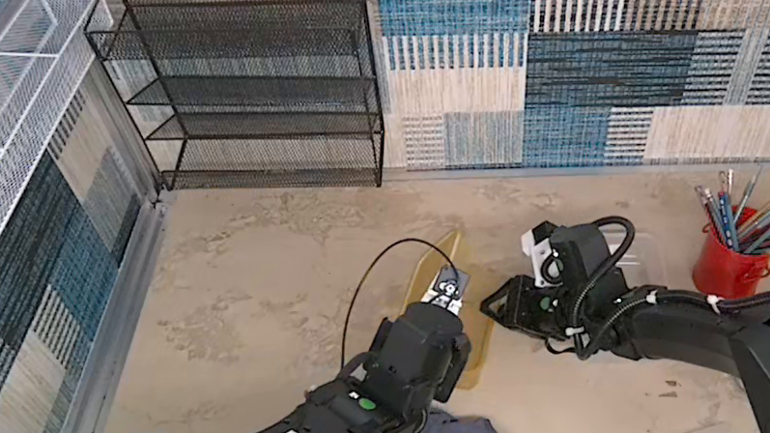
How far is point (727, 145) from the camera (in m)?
1.250
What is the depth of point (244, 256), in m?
1.140
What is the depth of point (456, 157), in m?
1.248
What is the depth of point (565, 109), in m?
1.186
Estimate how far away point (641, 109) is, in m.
1.186
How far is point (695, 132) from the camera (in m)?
1.226
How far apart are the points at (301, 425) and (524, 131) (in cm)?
74.5
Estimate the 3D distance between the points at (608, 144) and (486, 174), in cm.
21.3
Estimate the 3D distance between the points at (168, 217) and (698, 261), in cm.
85.0
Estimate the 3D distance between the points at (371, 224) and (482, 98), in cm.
26.7
